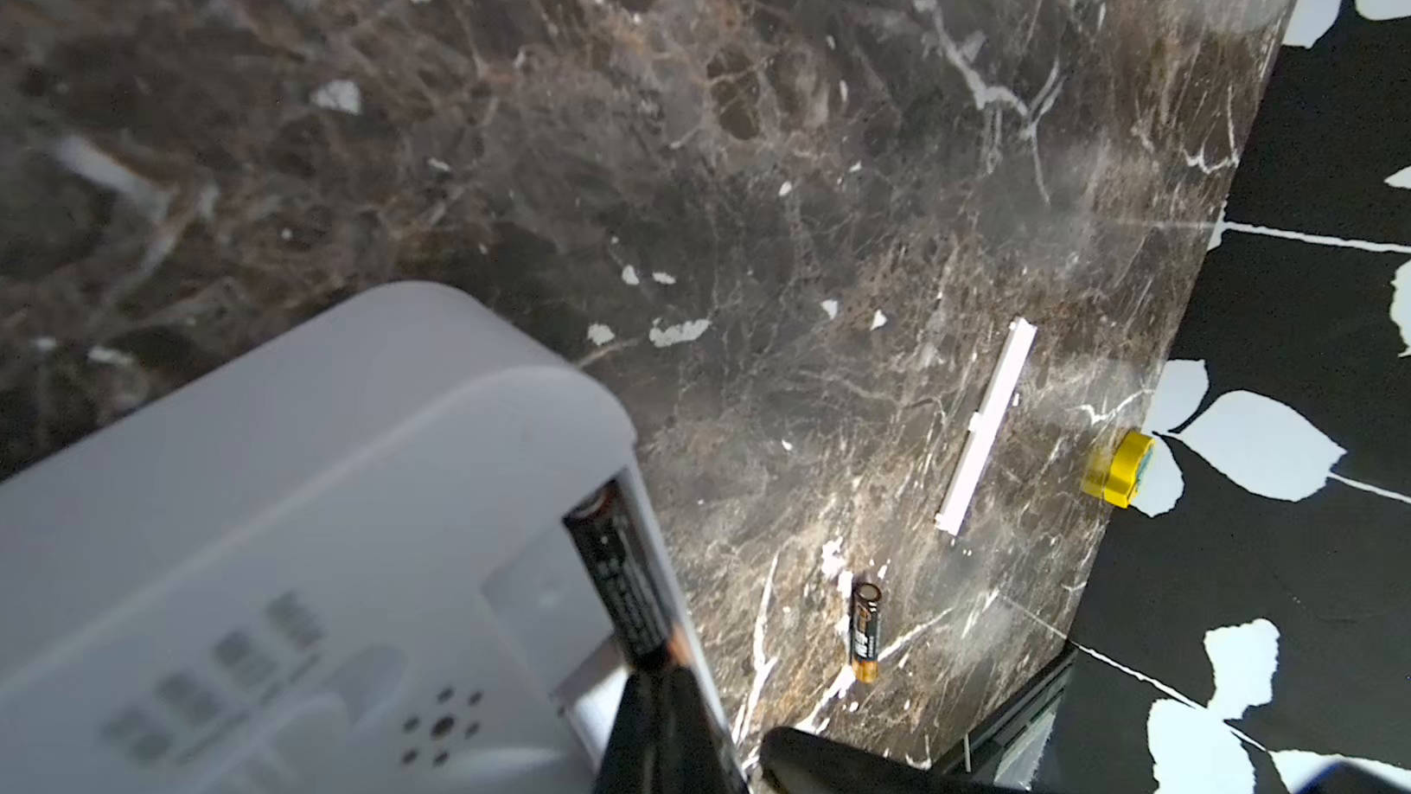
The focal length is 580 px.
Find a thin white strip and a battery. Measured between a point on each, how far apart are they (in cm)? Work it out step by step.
Thin white strip: at (984, 425), depth ~ 26.3 cm
Battery: at (863, 598), depth ~ 22.7 cm
Offset in the image plane ~ 9.1 cm
Depth offset = 26.3 - 22.7 = 3.6 cm
Straight-line distance = sqrt(offset in the image plane**2 + depth offset**2) = sqrt(9.1**2 + 3.6**2) = 9.8 cm
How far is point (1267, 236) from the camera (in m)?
0.492
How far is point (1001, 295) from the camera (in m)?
0.243
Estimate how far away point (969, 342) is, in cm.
23.6
